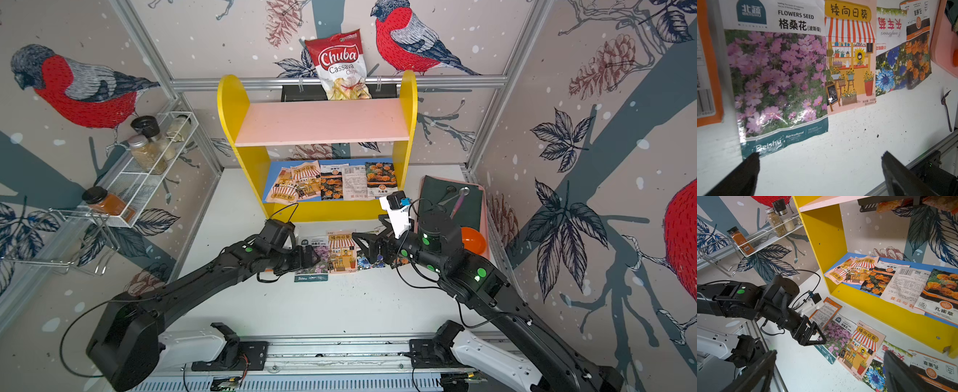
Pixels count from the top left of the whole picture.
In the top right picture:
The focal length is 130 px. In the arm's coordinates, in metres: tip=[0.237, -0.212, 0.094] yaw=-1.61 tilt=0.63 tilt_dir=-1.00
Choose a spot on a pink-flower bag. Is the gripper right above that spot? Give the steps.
Pink-flower bag: pixel (776, 76)
Going straight down, the gripper lands at: (789, 120)
Gap right in the picture ≈ -0.013 m
Gap up in the picture ≈ 0.054 m
Picture right, in the arm's axes = (cos(yaw), sin(yaw)) = (cos(-1.61), sin(-1.61)) = (-0.039, -0.999)
Picture up, in the arm's axes = (-sin(yaw), cos(yaw)) = (0.999, -0.039)
Move = gap right × picture right + gap up × picture up = -0.013 × (-0.039, -0.999) + 0.054 × (0.999, -0.039) = (0.054, 0.011) m
Goal = tip + move = (0.237, -0.212) + (0.054, 0.011) = (0.291, -0.201) m
Distance to move = √(0.054² + 0.011²) = 0.055 m
Lined up (within 0.02 m)? 0.055 ≥ 0.02, so no
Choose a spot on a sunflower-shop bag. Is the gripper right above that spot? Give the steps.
Sunflower-shop bag: pixel (849, 52)
Going straight down, the gripper lands at: (789, 120)
Gap right in the picture ≈ 0.096 m
Gap up in the picture ≈ 0.084 m
Picture right, in the arm's axes = (cos(yaw), sin(yaw)) = (cos(-1.61), sin(-1.61)) = (-0.039, -0.999)
Picture up, in the arm's axes = (-sin(yaw), cos(yaw)) = (0.999, -0.039)
Move = gap right × picture right + gap up × picture up = 0.096 × (-0.039, -0.999) + 0.084 × (0.999, -0.039) = (0.080, -0.099) m
Goal = tip + move = (0.237, -0.212) + (0.080, -0.099) = (0.317, -0.311) m
Distance to move = √(0.080² + (-0.099)²) = 0.127 m
Lined up (within 0.02 m)? 0.127 ≥ 0.02, so no
